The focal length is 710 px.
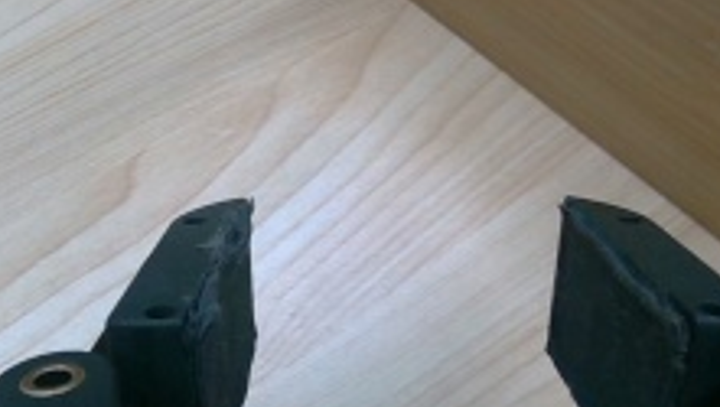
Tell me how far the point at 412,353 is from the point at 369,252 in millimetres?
32

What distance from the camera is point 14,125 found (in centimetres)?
22.4

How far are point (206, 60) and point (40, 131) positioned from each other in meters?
0.057

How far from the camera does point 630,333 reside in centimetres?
8.7

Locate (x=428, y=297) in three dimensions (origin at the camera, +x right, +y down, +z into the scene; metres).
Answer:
(0.018, 0.025, 0.184)

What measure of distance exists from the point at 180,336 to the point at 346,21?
0.191 meters

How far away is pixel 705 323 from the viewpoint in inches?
2.92

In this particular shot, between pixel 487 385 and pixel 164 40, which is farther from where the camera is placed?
pixel 164 40

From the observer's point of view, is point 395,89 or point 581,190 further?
point 395,89

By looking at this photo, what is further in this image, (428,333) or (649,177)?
(649,177)

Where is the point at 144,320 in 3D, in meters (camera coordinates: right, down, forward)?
(-0.024, 0.013, 0.077)

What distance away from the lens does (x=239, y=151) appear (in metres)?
0.216

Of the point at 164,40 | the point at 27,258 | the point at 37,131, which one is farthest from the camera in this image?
the point at 164,40

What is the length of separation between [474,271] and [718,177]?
6.7 centimetres

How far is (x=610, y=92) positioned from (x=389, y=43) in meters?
0.077

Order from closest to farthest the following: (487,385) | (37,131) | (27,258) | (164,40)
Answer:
(487,385) < (27,258) < (37,131) < (164,40)

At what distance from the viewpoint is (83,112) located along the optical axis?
0.745 ft

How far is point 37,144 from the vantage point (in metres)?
0.219

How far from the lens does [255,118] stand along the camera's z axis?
0.224m

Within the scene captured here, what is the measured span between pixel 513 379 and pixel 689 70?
8.7cm

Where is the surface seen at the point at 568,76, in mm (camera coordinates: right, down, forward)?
(61, -36, 210)

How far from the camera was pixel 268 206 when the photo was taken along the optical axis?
203 mm

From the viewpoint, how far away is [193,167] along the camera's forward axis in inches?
8.37
